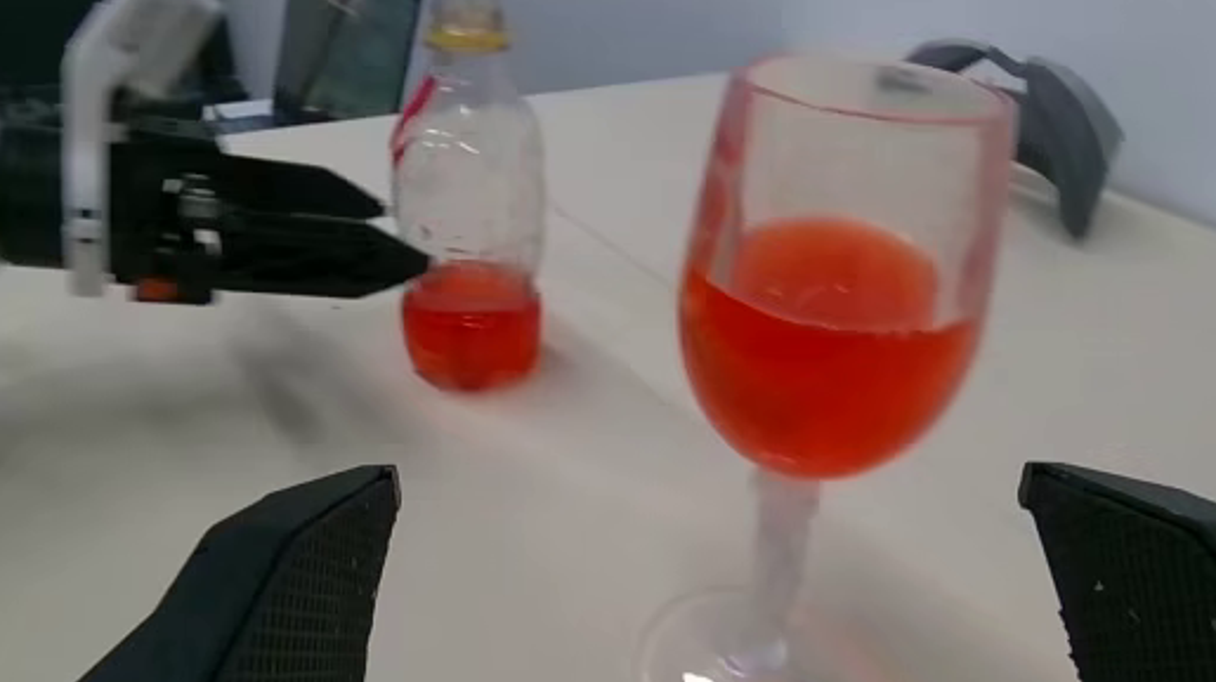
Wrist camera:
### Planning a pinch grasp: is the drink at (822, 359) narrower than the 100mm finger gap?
yep

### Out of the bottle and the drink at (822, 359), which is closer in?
the drink

